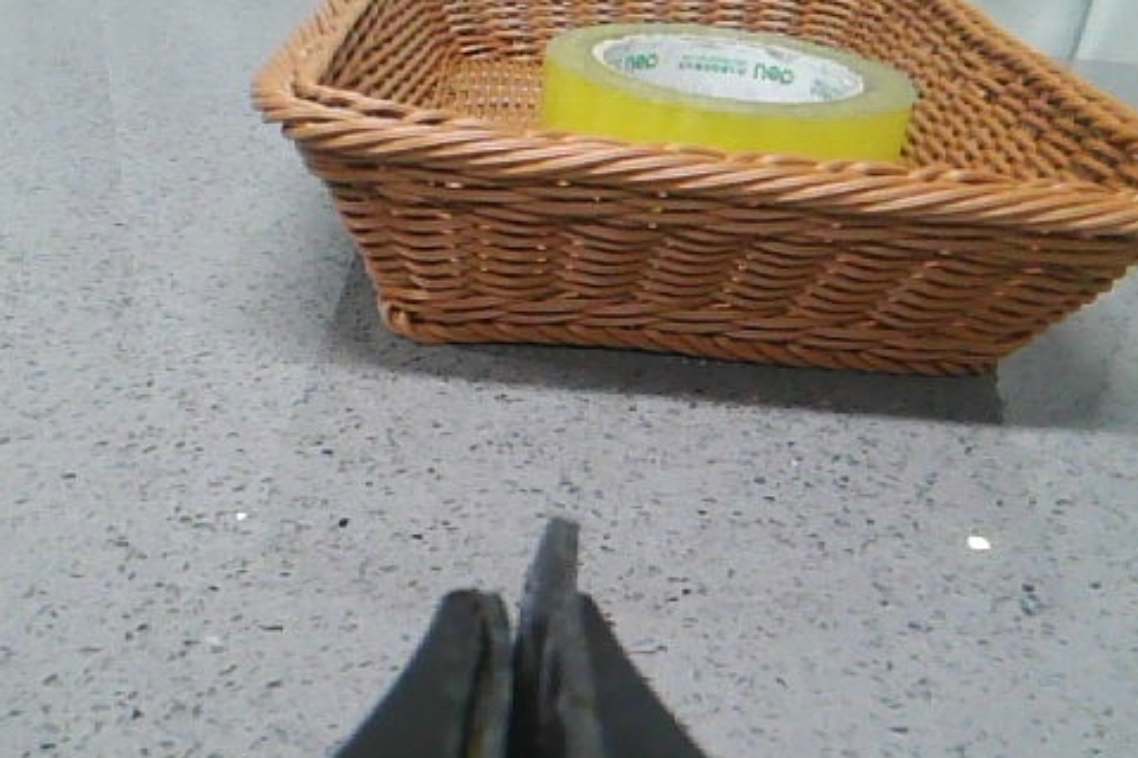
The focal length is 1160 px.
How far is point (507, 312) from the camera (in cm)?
30.4
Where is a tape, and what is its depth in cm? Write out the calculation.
Position in the image: (794, 112)
Opposite edges: (546, 71), (910, 106)
Size in the image = √((910 − 546)² + (106 − 71)²) = 366 px
Real size ≈ 10.2 cm
Distance from the camera = focal length × real size / size in the image = 1160 × 10.2 / 366 = 32.3 cm
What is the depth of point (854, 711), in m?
0.21
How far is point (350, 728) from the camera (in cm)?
19.3
